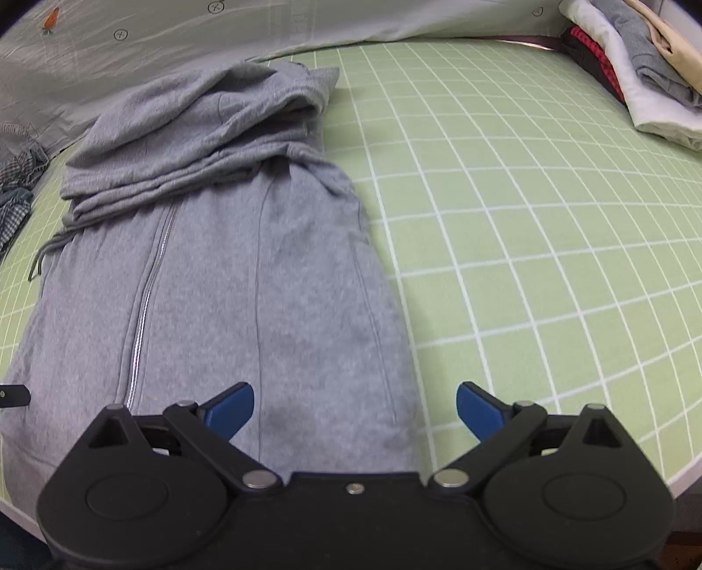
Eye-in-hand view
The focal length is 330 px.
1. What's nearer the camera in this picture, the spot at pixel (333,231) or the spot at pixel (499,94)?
The nearer one is the spot at pixel (333,231).
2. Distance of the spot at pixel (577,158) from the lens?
Close to 25.0 cm.
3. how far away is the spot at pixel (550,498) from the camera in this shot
Its depth is about 4.5 cm.
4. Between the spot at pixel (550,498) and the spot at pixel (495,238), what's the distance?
About 19.2 cm, straight-line.
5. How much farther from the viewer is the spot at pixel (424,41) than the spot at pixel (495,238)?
Depth difference is 21.0 cm.
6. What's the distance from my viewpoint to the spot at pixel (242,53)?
Its depth is about 41.3 cm.
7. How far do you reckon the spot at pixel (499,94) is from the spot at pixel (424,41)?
Just about 22.8 cm.
